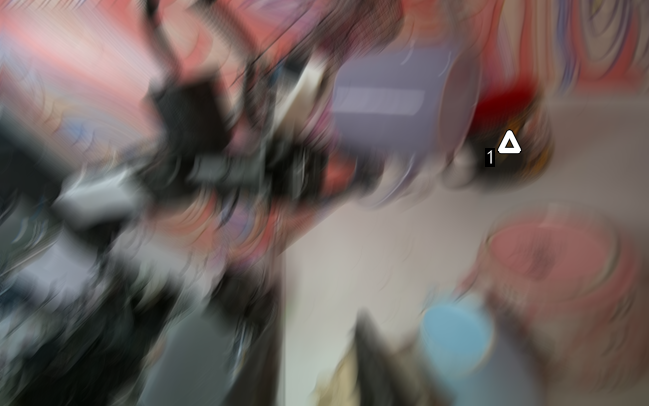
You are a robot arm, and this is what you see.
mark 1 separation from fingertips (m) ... 0.40
